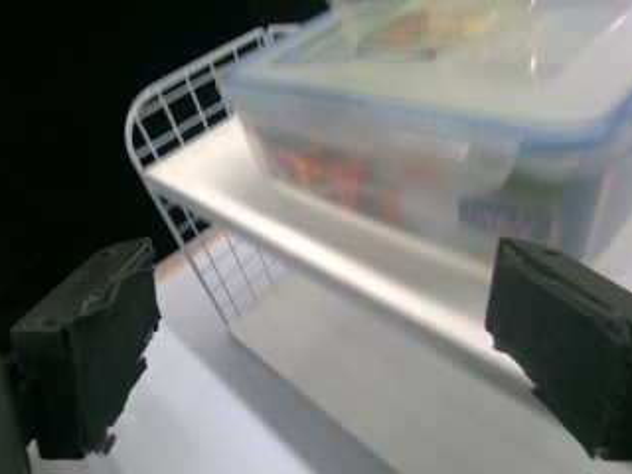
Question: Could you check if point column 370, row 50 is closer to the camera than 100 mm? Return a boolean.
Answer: false

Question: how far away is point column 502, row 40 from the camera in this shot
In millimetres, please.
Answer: 174 mm

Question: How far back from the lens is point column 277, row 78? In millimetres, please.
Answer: 204 mm

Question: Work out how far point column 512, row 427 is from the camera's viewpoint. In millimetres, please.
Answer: 306 mm

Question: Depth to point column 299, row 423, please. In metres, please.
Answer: 0.359 m

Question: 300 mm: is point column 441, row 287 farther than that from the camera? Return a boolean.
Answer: false

